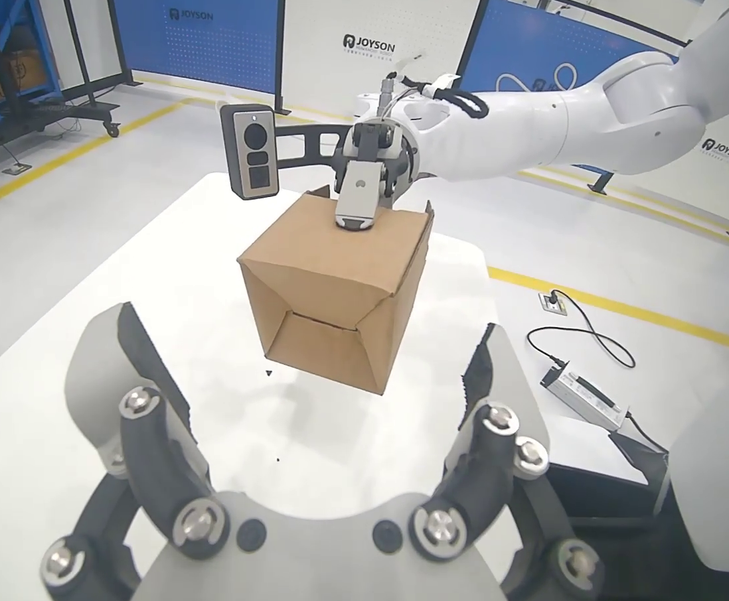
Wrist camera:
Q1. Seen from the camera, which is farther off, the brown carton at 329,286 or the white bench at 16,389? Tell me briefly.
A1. Probably the white bench.

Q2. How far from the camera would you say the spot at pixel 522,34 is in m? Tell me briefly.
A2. Around 2.30 metres.

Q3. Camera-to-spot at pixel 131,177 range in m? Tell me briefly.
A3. It's roughly 1.64 metres from the lens.

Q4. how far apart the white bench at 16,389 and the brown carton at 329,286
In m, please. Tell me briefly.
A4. About 0.36 metres.

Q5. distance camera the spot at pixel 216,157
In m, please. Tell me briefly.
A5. The depth is 2.00 metres.

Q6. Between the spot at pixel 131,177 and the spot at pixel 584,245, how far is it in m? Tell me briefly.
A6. approx 2.80 metres

